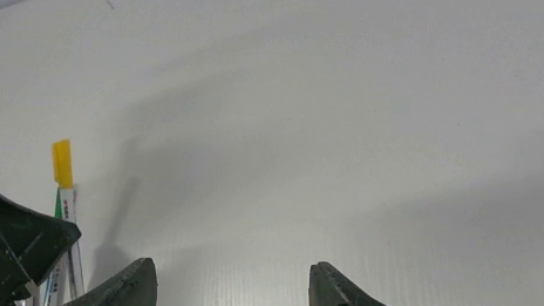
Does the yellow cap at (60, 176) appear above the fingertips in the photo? Yes.
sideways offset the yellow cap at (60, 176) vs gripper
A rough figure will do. Left: 7 inches.
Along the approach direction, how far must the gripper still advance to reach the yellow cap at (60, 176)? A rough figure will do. 8 inches.
